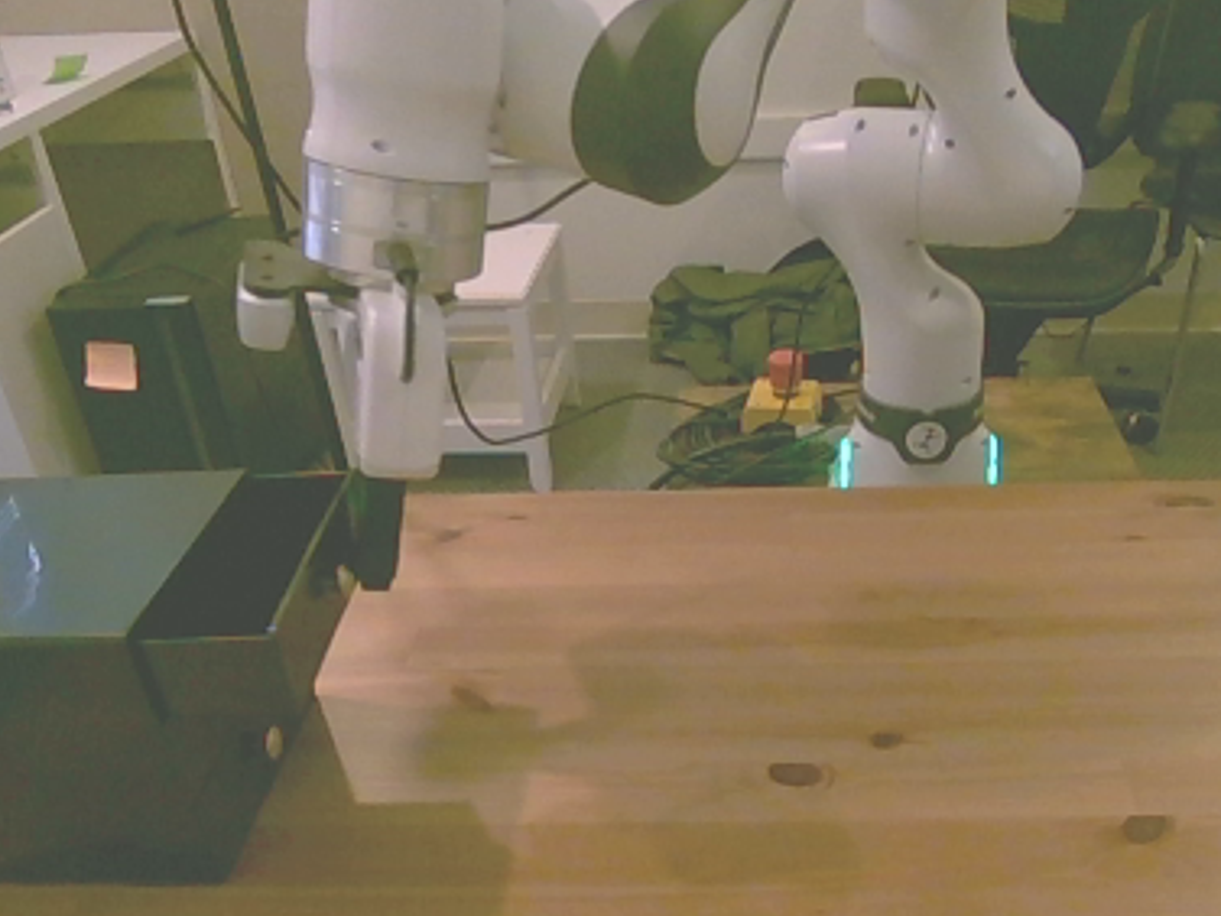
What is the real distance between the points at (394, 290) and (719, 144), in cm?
16.8
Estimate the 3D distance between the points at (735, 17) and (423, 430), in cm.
24.5
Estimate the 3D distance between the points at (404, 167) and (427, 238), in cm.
3.3
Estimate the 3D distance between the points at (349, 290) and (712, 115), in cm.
19.1
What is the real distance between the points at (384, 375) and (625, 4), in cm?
20.8
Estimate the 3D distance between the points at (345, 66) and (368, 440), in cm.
16.2
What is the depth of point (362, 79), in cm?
55.1
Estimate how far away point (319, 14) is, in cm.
55.1
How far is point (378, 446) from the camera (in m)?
0.558
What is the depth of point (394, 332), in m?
0.548
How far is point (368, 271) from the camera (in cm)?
58.2
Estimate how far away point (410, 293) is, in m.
0.538
